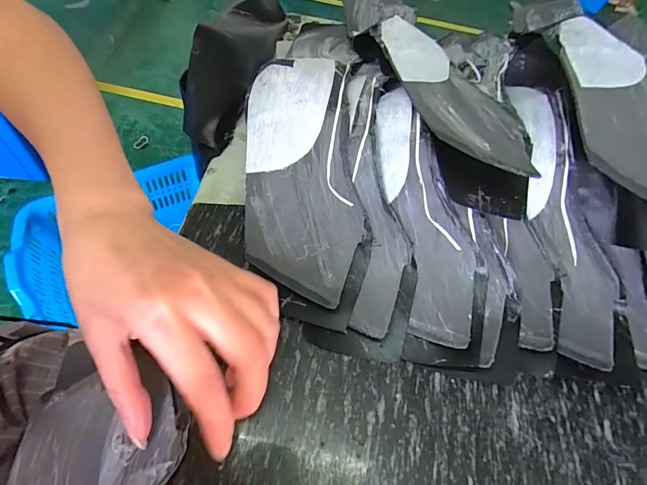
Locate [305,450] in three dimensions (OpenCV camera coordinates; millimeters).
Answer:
(-10, 111, 207)

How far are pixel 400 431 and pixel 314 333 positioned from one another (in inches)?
2.79

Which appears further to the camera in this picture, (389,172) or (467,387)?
(389,172)

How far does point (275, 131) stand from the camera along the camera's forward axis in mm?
261

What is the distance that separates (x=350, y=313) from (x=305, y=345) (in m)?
0.034

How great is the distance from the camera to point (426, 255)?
0.257m

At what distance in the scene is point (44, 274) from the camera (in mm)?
944

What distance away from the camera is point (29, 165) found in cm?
113.8

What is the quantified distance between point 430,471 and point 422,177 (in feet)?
0.558

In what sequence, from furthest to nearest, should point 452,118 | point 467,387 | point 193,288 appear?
point 452,118 > point 467,387 > point 193,288

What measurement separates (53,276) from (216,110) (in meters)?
0.922

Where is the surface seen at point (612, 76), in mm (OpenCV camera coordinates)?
(193, -112, 259)

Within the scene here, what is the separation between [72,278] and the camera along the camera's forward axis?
18.1 centimetres

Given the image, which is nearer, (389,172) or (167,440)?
(167,440)

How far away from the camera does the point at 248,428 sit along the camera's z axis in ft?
0.680

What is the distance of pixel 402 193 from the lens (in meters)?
0.260

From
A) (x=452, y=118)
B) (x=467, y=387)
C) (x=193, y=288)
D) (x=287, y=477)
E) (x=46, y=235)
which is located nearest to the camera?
(x=193, y=288)

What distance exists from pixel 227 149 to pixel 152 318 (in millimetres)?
212

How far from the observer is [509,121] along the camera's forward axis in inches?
10.61

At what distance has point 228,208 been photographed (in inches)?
11.03

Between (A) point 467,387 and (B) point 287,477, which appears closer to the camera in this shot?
(B) point 287,477

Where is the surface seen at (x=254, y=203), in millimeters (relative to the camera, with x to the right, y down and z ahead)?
(-48, -28, 252)

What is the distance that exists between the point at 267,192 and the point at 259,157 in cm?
2.7
